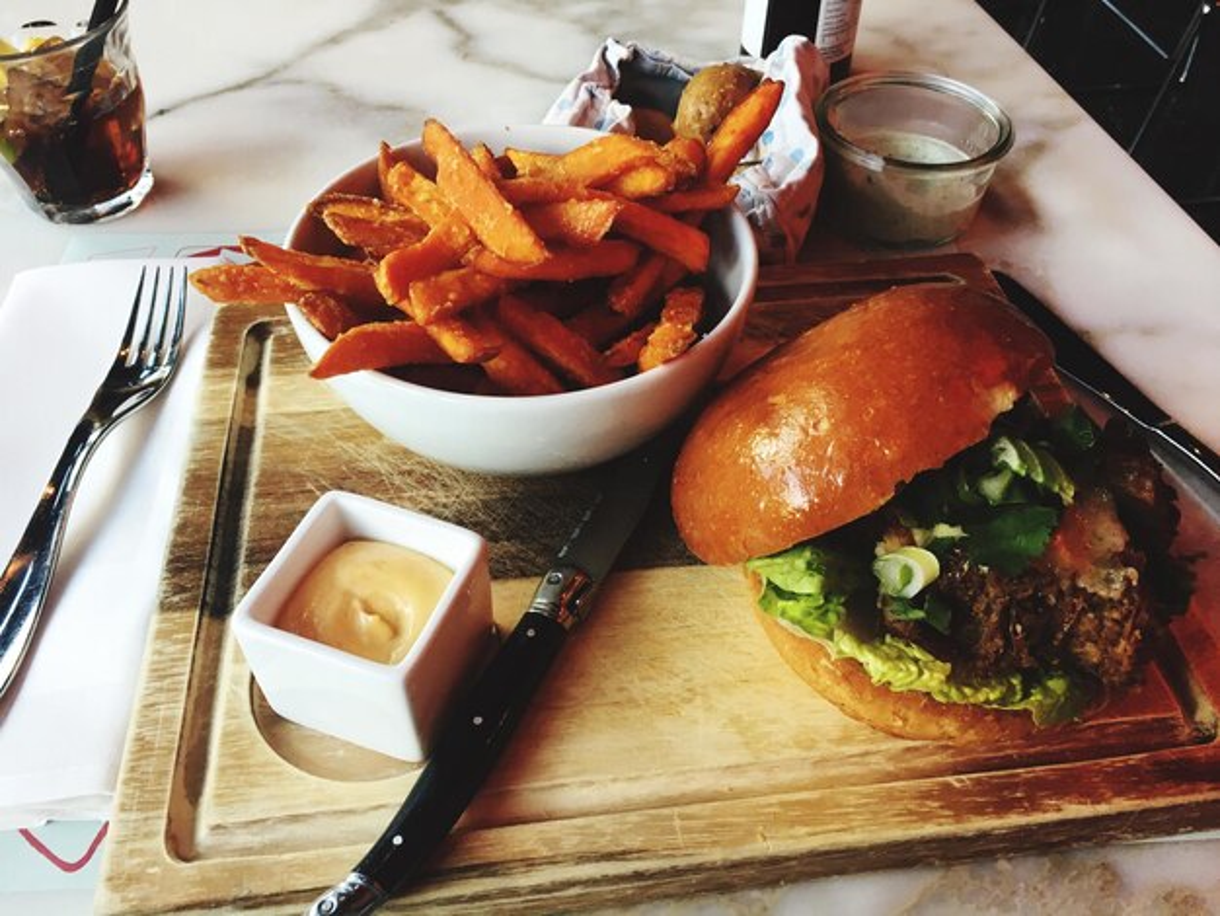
Prompt: the depth at the toasted brioche bun at pixel column 850, row 418? (Unit: cm) Use a full sentence.
Response: The toasted brioche bun at pixel column 850, row 418 appears at a camera distance of 42.3 cm.

Prompt: Say the depth of the burger at pixel column 936, row 519. (Unit: cm) Use a full sentence.
Response: The distance from the camera to the burger at pixel column 936, row 519 is 43.6 cm.

Prompt: Checking: how far is the white ceramic bowl at pixel column 540, row 416 from my camera right now? (Unit: cm) Use a full sentence.
Response: From the viewpoint of this photo, the white ceramic bowl at pixel column 540, row 416 is 44.0 cm away.

Prompt: From the camera, how far is the green lettuce garnish at pixel column 895, row 659? (Unit: cm) Use a full sentence.
Response: The green lettuce garnish at pixel column 895, row 659 has a depth from the camera of 42.4 cm.

Prompt: depth of the surface at column 994, row 610
(Unit: cm) Use a full sentence.
Response: The surface at column 994, row 610 lies at roughly 42.6 cm from the camera.

Prompt: how far away is the surface at column 850, row 178 from the camera in this shot
(Unit: cm) Use a full sentence.
Response: Seen from the camera, the surface at column 850, row 178 lies at a depth of 60.1 cm.

